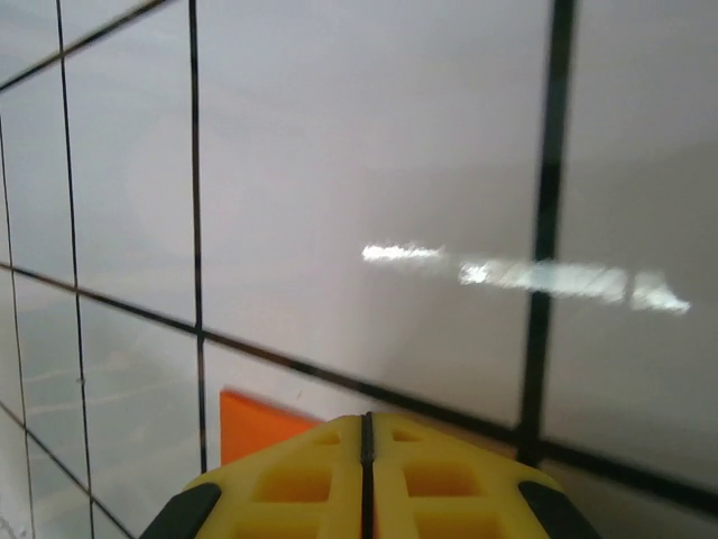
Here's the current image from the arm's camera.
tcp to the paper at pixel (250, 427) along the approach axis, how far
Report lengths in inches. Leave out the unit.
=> 0.9
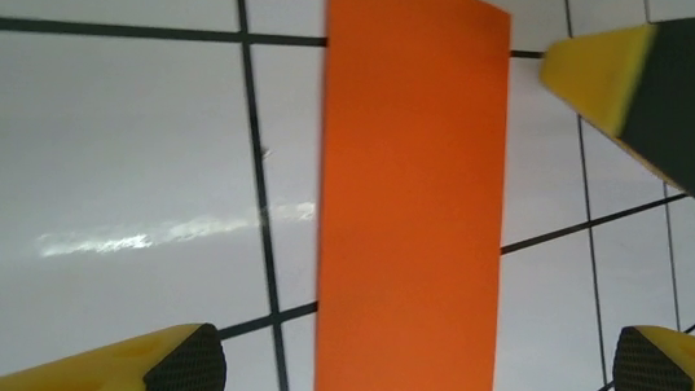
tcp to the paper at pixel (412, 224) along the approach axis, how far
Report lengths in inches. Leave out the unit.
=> 4.6
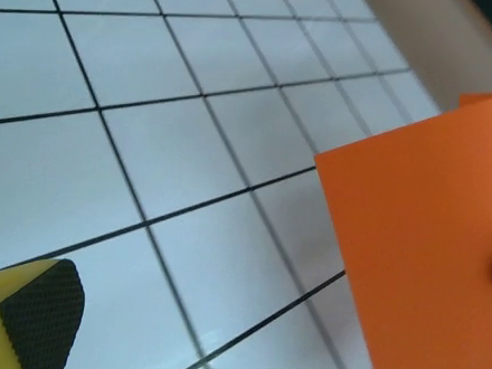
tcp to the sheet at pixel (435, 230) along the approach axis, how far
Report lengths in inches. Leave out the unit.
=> 5.3
